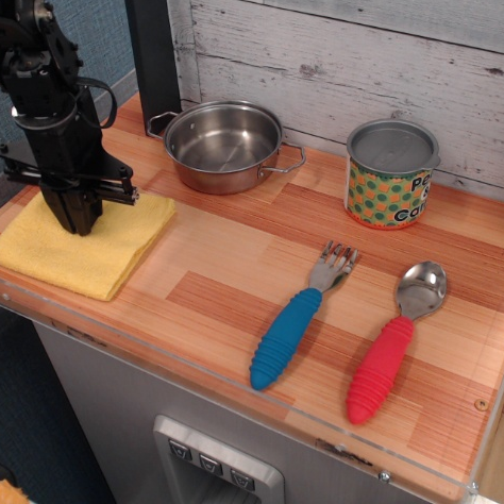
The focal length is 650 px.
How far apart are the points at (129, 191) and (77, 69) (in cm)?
8.9
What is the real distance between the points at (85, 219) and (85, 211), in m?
0.012
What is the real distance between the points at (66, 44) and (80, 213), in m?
0.126
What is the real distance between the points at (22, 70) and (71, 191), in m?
0.097
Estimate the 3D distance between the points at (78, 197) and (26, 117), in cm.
7.0
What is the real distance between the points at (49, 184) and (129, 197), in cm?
5.9
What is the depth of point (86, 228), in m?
0.490
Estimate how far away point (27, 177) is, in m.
0.475
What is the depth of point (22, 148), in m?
0.461
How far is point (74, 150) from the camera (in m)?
0.442
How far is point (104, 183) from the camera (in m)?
0.464
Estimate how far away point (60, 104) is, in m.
0.408
